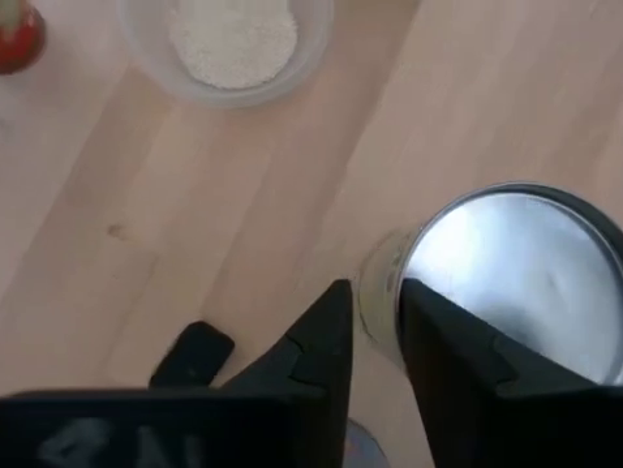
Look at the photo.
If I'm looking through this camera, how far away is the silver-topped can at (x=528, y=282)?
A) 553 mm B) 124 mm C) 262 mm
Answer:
B
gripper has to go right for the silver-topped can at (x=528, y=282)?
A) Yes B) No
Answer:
A
